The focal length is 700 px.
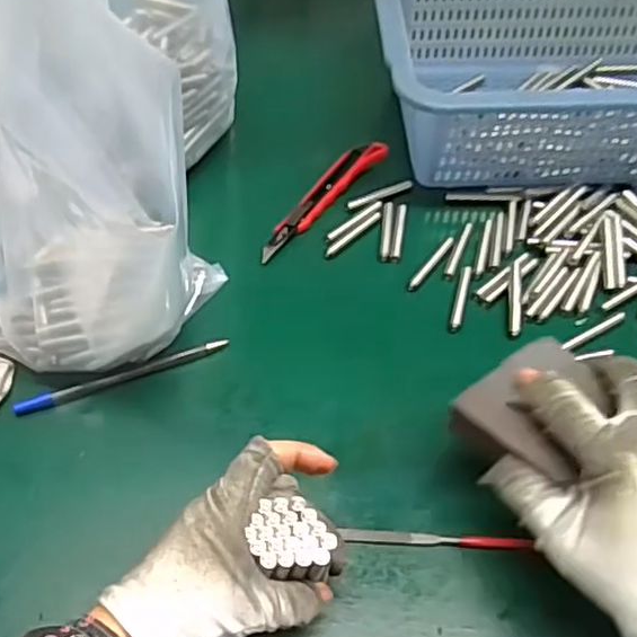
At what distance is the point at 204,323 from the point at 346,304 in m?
0.10

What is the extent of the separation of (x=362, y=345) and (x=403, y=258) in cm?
8.9

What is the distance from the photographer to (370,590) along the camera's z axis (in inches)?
13.96

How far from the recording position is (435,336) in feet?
1.59

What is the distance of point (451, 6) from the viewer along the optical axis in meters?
0.69

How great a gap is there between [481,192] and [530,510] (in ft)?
1.04

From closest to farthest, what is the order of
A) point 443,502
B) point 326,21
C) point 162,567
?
point 162,567 → point 443,502 → point 326,21

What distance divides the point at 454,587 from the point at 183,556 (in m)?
0.15

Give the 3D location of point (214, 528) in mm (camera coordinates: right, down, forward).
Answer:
(-48, 97, 304)

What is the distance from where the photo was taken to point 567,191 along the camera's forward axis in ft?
1.91

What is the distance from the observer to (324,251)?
534 millimetres

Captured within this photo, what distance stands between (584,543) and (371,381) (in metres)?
0.18

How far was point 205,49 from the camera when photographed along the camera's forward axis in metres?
0.55

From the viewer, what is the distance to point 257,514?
31.9 cm

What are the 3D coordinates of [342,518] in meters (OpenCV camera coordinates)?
(0.013, 0.115, 0.387)

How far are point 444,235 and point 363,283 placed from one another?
0.08m

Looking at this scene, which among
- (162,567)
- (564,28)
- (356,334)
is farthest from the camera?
(564,28)

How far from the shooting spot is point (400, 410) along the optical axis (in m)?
0.44

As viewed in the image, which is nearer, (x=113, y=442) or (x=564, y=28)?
(x=113, y=442)

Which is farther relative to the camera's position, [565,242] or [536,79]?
[536,79]

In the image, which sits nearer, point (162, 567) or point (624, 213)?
point (162, 567)

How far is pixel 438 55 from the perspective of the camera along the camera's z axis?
2.322 ft

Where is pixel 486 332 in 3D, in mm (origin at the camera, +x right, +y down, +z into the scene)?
(111, 14, 490)
